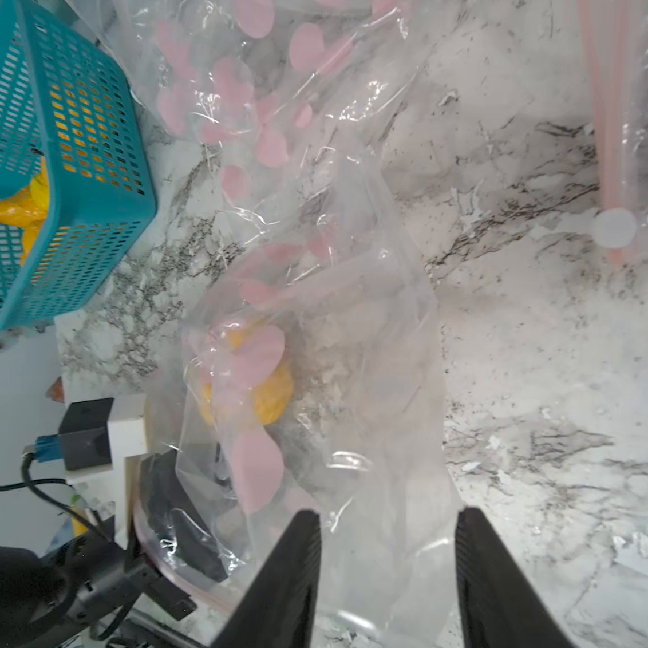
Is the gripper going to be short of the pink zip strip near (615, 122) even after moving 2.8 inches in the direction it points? Yes
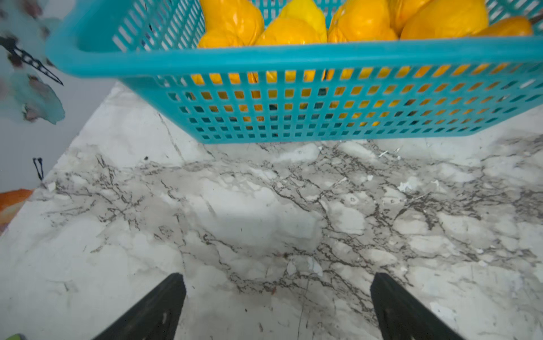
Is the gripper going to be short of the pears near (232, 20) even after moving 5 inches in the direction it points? Yes
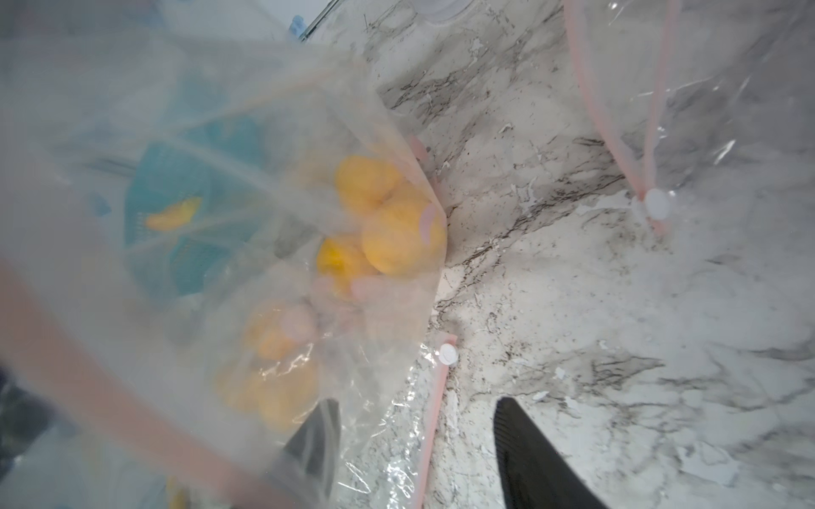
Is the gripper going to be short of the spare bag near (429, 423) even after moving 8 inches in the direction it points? No
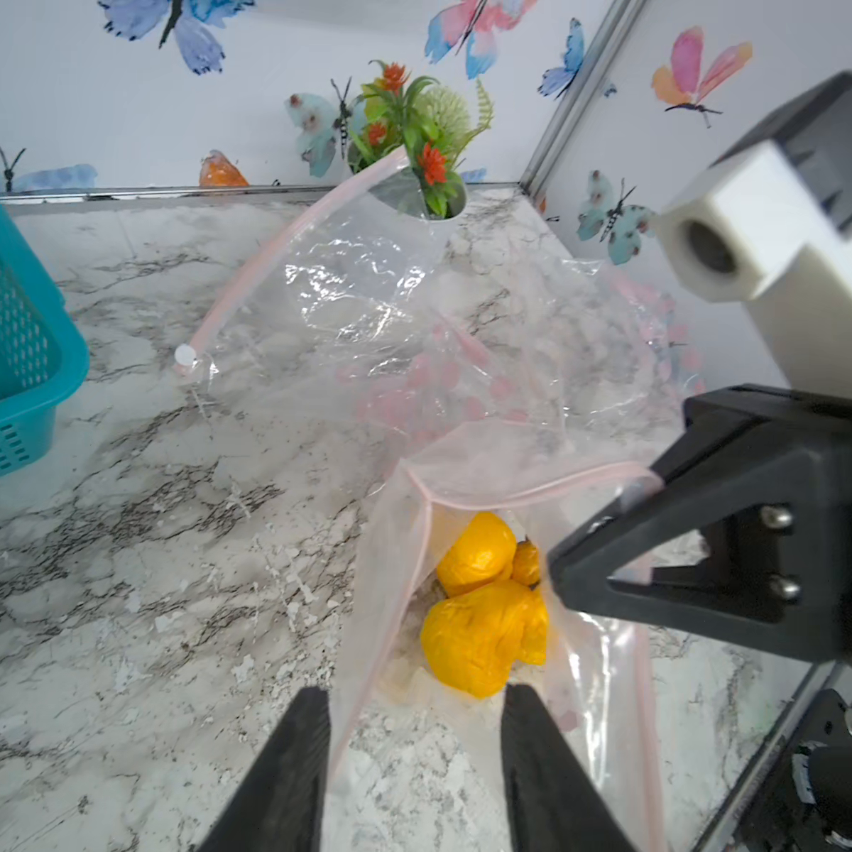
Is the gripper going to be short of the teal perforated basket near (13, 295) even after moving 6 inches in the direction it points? Yes
